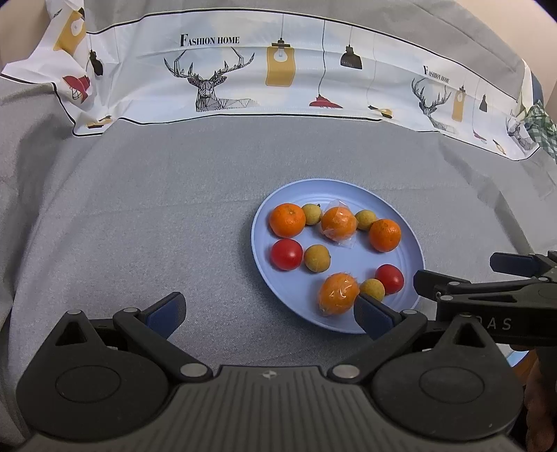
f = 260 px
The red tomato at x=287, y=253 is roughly 3.2 centimetres across.
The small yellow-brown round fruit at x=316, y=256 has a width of 2.7 centimetres.
